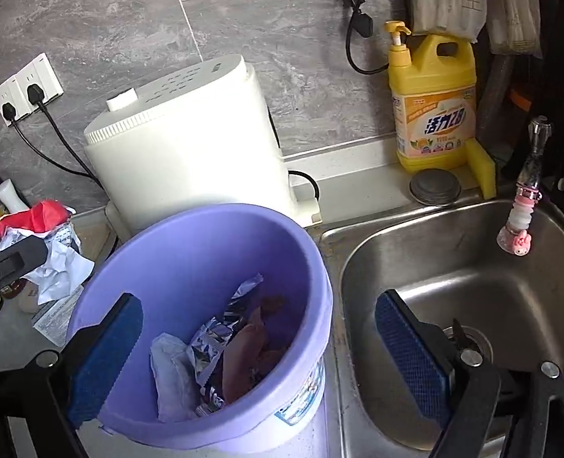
Let me check the distance from the surface at x=81, y=220 to the surface at x=154, y=159.
A. 0.459 m
B. 0.688 m
A

Let me check the distance from the surface at x=320, y=418 to the surface at x=167, y=427.
A. 0.296 m
B. 0.177 m
C. 0.831 m
D. 0.496 m
B

Let me check the distance from the surface at x=333, y=104 to the surface at x=321, y=115.
A. 0.027 m
B. 0.006 m
C. 0.013 m
D. 0.058 m
A

Compare the depth of the surface at x=167, y=427 and the surface at x=154, y=159; which is closer to the camera?
A. the surface at x=167, y=427
B. the surface at x=154, y=159
A

How far into the scene is the surface at x=81, y=220, counting from the camera?
A. 0.312 m
B. 0.597 m
B

What distance separates the surface at x=333, y=104 from the camera?
A. 0.478 m
B. 2.094 m
C. 1.001 m
A

The surface at x=321, y=115 and the surface at x=320, y=418: which is further from the camera?
A. the surface at x=321, y=115
B. the surface at x=320, y=418
A

If I'm looking through this camera, how far away is the surface at x=4, y=144?
A. 0.654 m
B. 0.467 m
B

